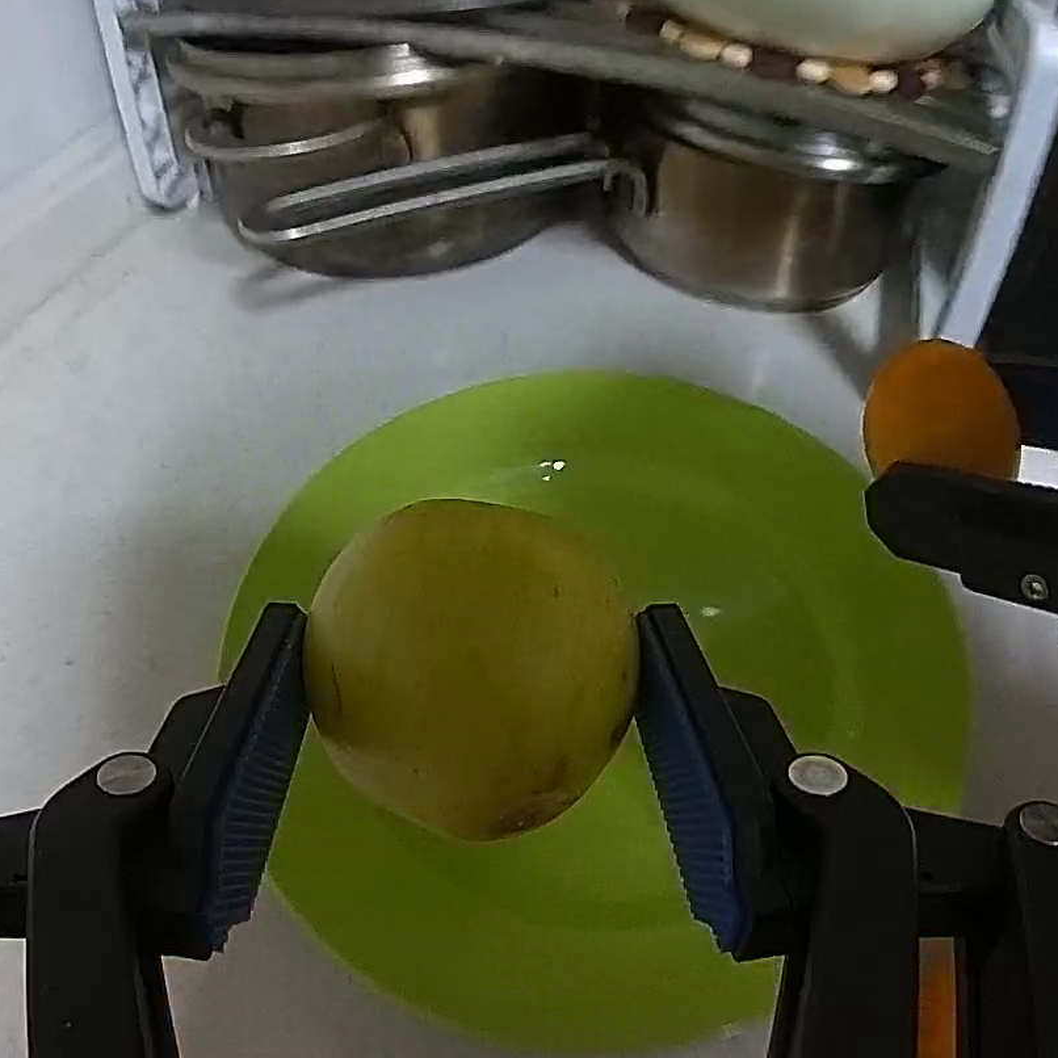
How wide does the yellow-green fruit at (467,641) measure? Round it. -> 4 cm
Checking: how far is the yellow-green fruit at (467,641) from the green plate at (562,937)? Round it. -> 13 cm
Which of the green plate and the yellow-green fruit at (467,641) is the camera farther from? -> the green plate
